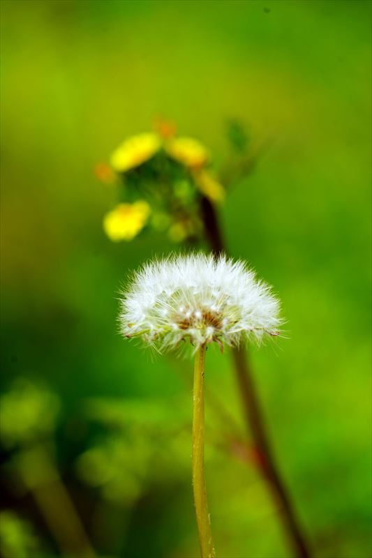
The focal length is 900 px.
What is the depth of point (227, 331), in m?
0.200
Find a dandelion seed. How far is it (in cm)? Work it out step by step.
Position in the image: (199, 302)
Edges: (122, 299), (278, 306)
Size in the image = sqrt((278 - 122)^2 + (306 - 299)^2) = 156 px
Actual size ≈ 3.6 cm
Depth = focal length * actual size / size in the image = 900 * 3.6 / 156 = 20.8 cm
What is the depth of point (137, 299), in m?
0.208
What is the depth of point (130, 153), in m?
0.305
